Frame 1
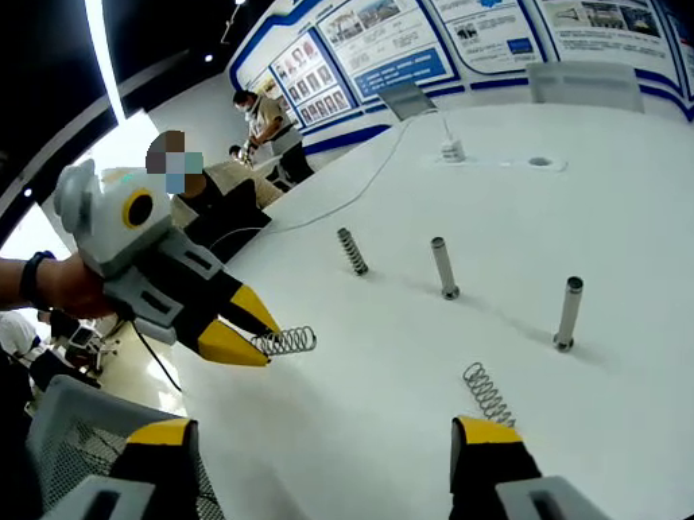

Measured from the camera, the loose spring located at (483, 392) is 6.0 inches away.
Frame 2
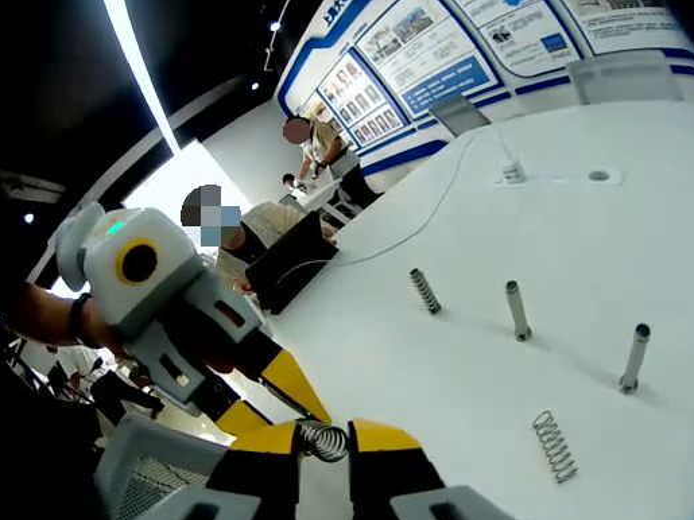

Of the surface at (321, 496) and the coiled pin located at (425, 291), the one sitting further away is the coiled pin located at (425, 291).
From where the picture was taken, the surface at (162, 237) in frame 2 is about 5.3 inches away.
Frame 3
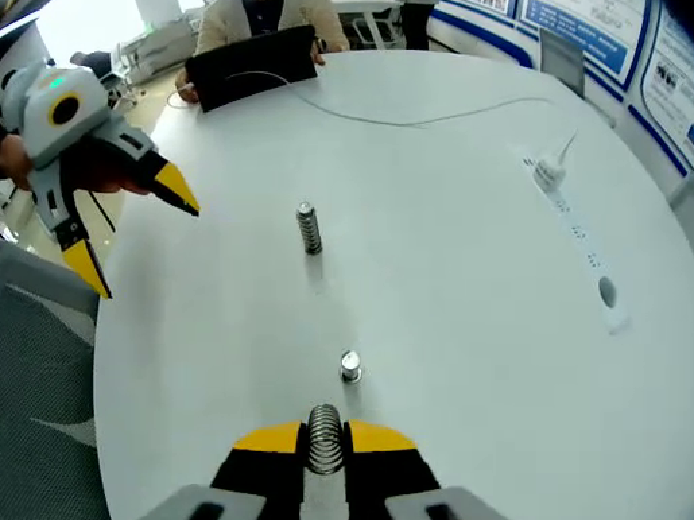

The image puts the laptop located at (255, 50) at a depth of 14.9 inches.
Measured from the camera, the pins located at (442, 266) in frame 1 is 8.9 inches away.
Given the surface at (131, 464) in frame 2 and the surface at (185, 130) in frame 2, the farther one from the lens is the surface at (185, 130) in frame 2.
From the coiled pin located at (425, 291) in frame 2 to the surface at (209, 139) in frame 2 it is 198.5 inches.
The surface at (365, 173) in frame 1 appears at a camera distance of 25.8 inches.
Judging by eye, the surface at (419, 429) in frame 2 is 7.8 inches from the camera.
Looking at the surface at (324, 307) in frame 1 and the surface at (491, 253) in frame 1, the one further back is the surface at (324, 307) in frame 1.
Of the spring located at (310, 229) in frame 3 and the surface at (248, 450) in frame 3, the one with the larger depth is the spring located at (310, 229) in frame 3.
